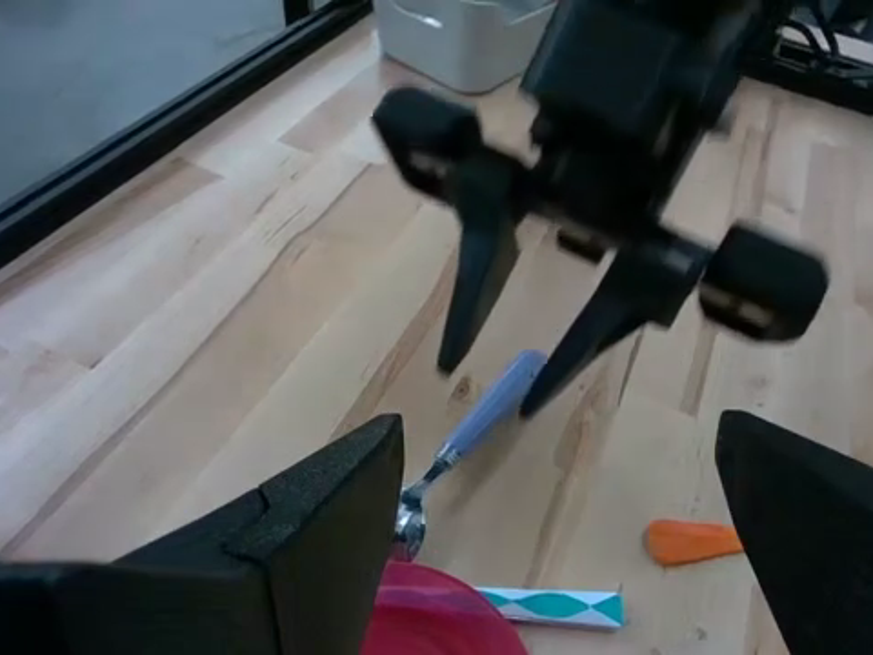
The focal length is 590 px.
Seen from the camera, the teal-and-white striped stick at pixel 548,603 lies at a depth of 0.254 meters.
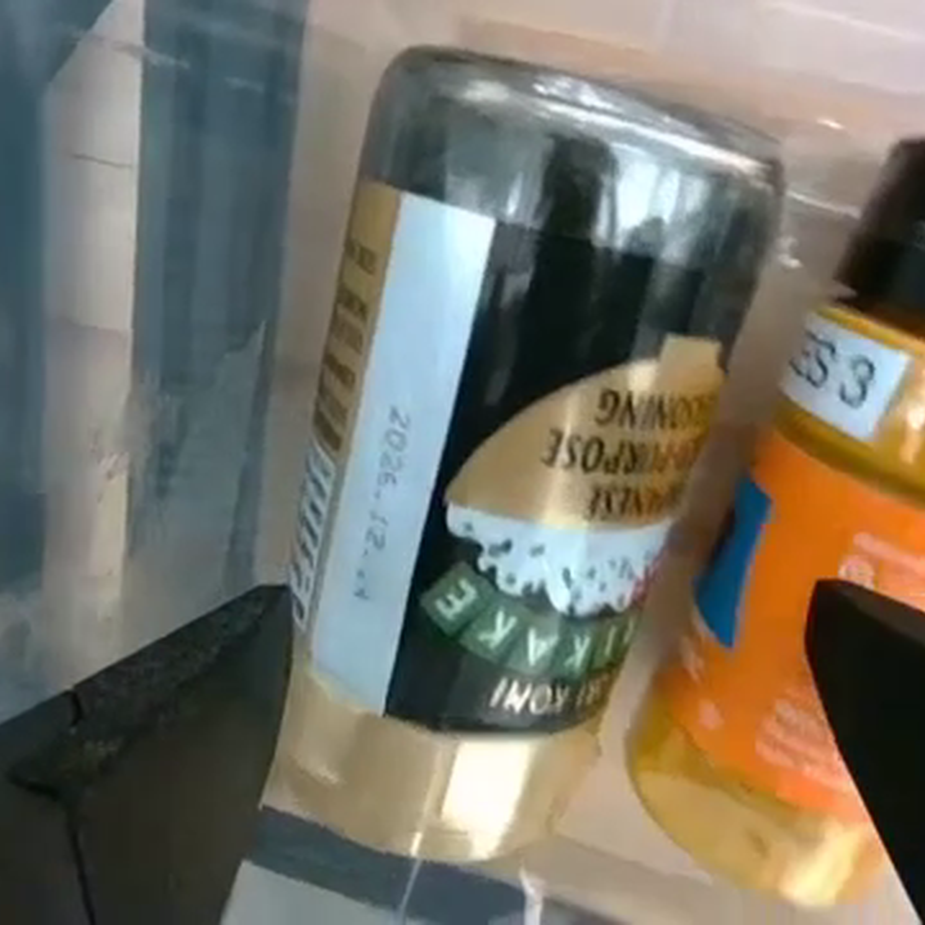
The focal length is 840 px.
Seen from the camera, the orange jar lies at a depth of 0.112 meters.
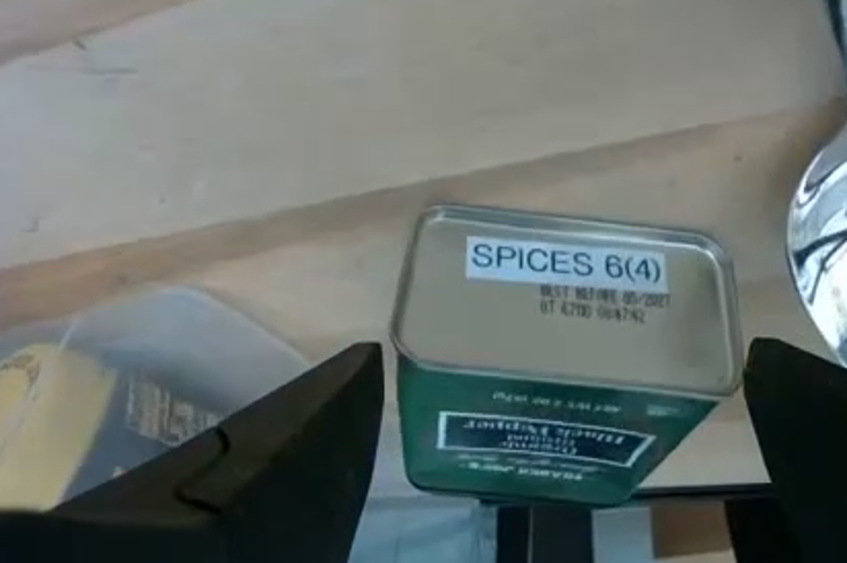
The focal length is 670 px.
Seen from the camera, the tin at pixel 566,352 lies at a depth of 0.111 meters.
